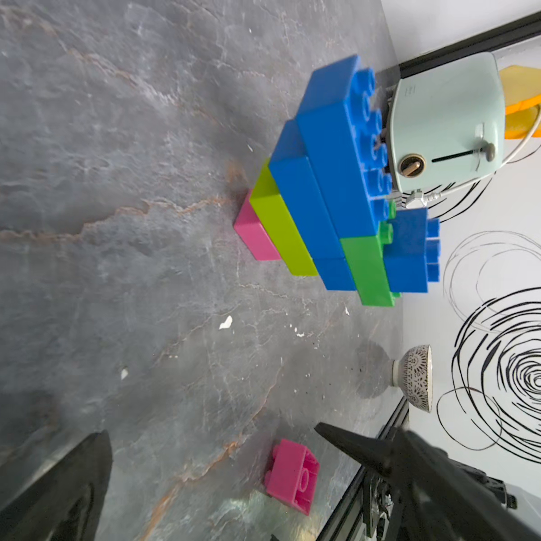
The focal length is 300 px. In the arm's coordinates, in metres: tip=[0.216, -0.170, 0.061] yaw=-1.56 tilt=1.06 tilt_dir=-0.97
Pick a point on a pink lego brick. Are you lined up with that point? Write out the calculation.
Pink lego brick: pixel (293, 476)
Where the gripper would land if lowered straight down: (142, 407)
Gap right in the picture ≈ 0.096 m
Gap up in the picture ≈ -0.066 m
Picture right, in the arm's axes = (cos(yaw), sin(yaw)) = (cos(-1.56), sin(-1.56)) = (0.011, -1.000)
Picture up, in the arm's axes = (-sin(yaw), cos(yaw)) = (1.000, 0.011)
Move = gap right × picture right + gap up × picture up = 0.096 × (0.011, -1.000) + (-0.066) × (1.000, 0.011) = (-0.065, -0.097) m
New position = tip + move = (0.216, -0.170) + (-0.065, -0.097) = (0.151, -0.267) m
Distance to move = √((-0.065)² + (-0.097)²) = 0.117 m
Lined up (within 0.02 m)? 0.117 ≥ 0.02, so no
